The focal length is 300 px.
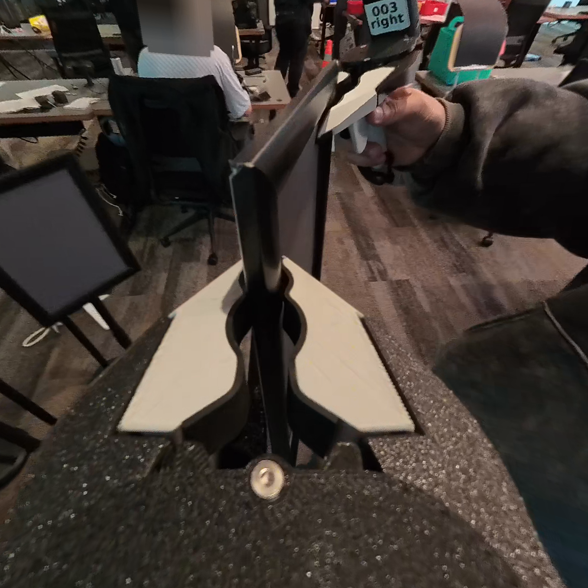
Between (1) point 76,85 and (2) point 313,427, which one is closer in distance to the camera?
(2) point 313,427

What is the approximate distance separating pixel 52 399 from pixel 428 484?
1742 mm

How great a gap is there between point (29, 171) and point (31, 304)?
0.896 feet

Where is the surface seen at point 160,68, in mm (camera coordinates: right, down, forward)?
(-629, -1055, 1318)

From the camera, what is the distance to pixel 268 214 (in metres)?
0.087

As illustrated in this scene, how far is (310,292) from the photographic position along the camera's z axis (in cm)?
10.6

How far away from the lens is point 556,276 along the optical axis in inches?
79.05

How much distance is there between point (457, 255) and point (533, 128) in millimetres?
1945

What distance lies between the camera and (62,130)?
178.0cm

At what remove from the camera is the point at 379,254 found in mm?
2051

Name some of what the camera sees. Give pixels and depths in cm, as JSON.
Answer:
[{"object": "fuzzy dark sleeve", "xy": [532, 160], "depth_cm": 33.9}]

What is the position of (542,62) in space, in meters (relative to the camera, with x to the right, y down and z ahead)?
(3.435, -3.239, 4.385)

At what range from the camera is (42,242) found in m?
0.559

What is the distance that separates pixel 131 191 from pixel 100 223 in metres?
1.781

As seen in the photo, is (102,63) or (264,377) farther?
(102,63)

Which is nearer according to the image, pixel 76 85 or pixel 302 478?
pixel 302 478

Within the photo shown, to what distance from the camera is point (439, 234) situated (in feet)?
7.302

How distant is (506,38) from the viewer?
3.645m
